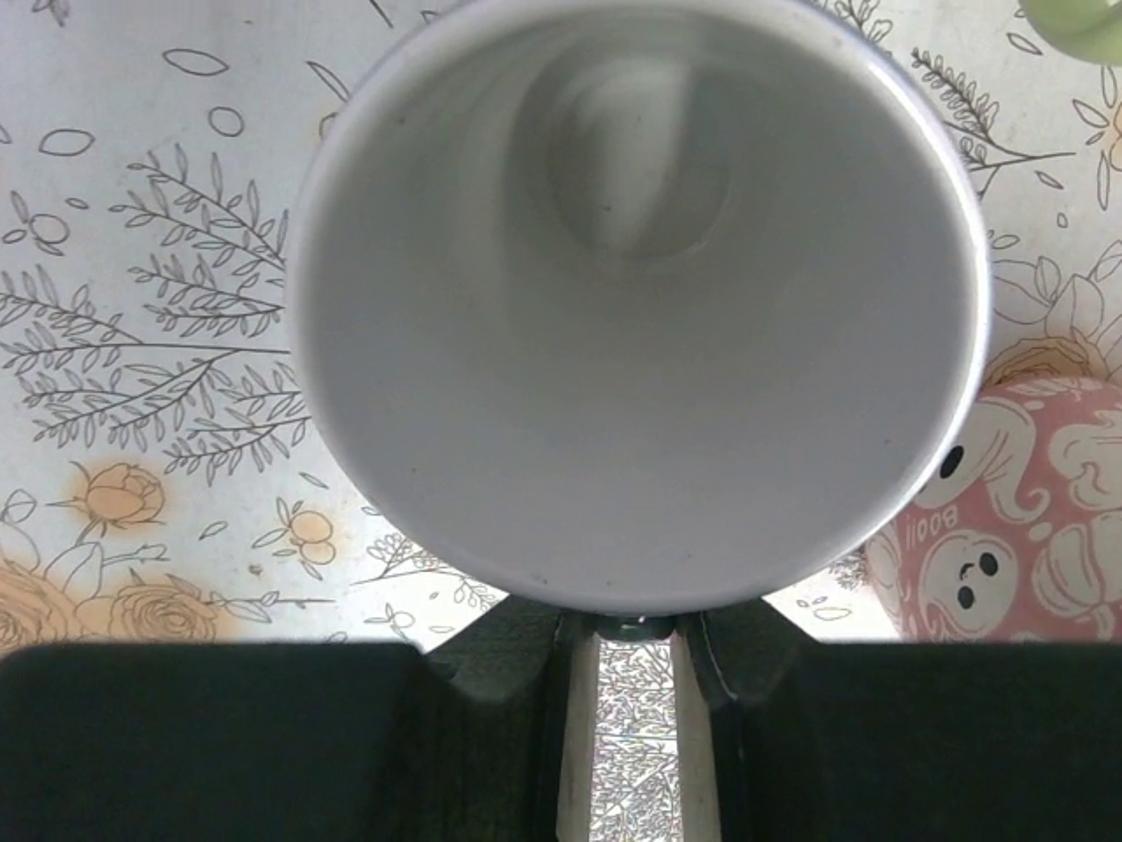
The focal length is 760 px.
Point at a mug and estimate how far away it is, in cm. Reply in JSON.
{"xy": [640, 262], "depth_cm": 15.5}
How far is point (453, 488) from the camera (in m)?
0.091
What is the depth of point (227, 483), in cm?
18.6
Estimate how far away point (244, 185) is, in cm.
15.7
